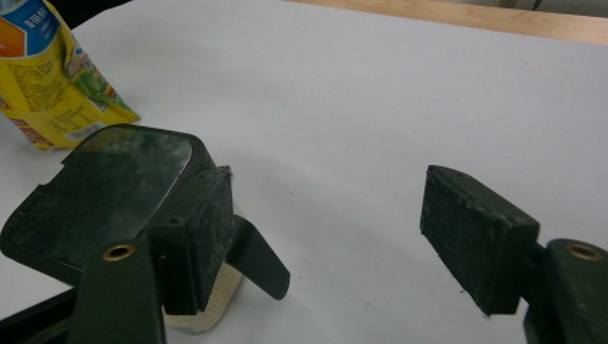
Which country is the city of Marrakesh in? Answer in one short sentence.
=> Marrakesh is in Morocco.
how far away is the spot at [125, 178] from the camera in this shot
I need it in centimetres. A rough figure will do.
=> 13
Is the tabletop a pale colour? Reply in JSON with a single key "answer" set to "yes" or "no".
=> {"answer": "yes"}
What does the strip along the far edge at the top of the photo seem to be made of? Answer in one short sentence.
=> It seems to be made of light-coloured wood.
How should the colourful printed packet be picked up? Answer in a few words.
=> Gently, without crushing it.
